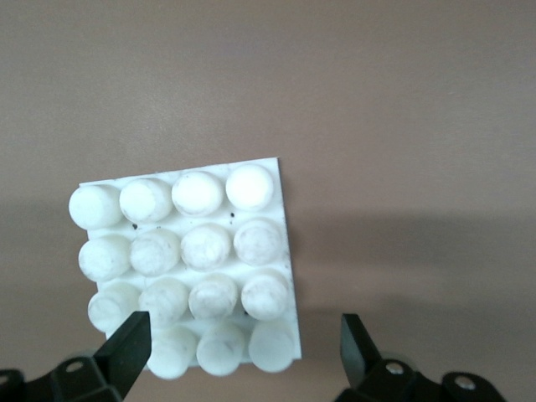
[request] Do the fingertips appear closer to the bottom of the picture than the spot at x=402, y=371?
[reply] no
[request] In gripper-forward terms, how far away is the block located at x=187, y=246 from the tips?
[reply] 2.9 cm
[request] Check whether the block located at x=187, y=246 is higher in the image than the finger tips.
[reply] yes
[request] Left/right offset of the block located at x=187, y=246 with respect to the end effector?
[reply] left: 3.7 cm
